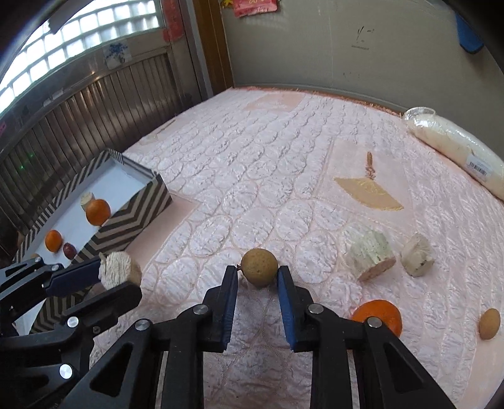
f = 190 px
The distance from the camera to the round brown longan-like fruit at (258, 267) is 11.1 centimeters.
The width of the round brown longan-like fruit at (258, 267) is 2.5 centimeters.
